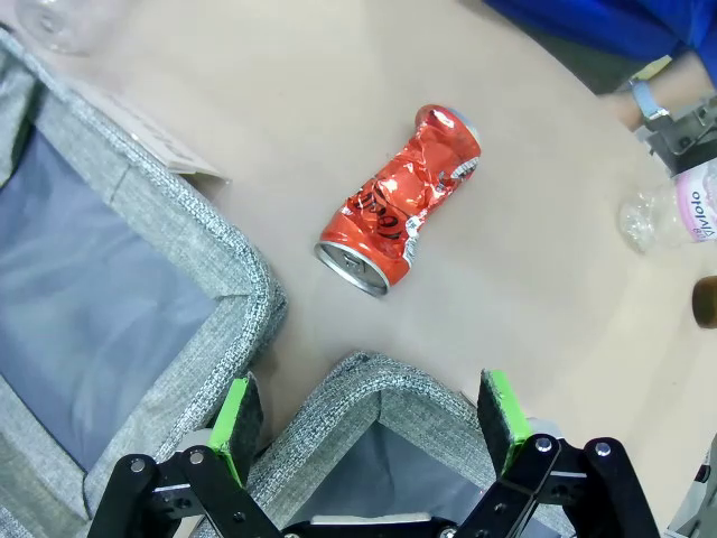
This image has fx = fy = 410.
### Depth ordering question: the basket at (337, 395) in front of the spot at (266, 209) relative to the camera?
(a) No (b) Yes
(b) Yes

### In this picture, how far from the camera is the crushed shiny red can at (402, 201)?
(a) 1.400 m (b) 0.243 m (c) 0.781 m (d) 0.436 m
(b) 0.243 m

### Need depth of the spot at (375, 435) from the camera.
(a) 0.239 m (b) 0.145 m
(a) 0.239 m

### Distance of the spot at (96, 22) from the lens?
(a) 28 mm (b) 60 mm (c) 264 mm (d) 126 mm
(c) 264 mm

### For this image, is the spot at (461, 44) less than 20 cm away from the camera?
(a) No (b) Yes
(a) No

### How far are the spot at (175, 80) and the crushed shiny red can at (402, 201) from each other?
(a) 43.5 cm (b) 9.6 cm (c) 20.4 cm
(c) 20.4 cm

